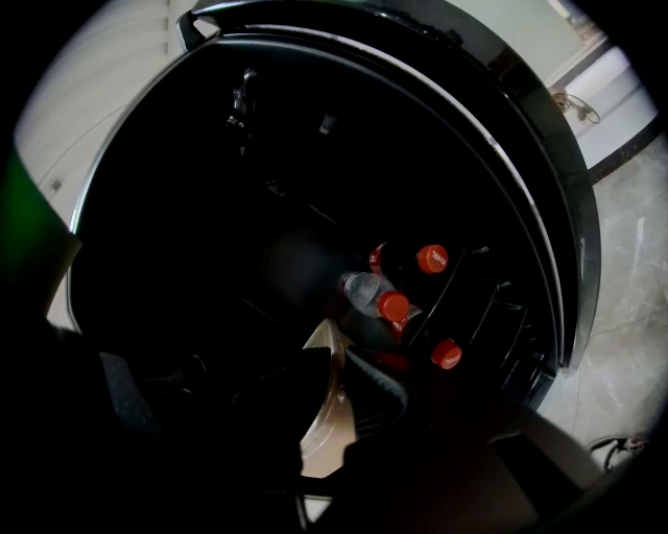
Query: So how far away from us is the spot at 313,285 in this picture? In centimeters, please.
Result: 38.9 centimeters.
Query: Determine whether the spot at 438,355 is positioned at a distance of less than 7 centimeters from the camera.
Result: no
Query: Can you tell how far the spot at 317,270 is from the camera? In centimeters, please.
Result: Roughly 38.8 centimeters from the viewpoint.
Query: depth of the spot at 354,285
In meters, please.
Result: Somewhere near 0.274 meters.
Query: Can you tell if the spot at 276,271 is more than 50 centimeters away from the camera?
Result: no
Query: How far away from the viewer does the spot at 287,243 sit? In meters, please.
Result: Approximately 0.374 meters.
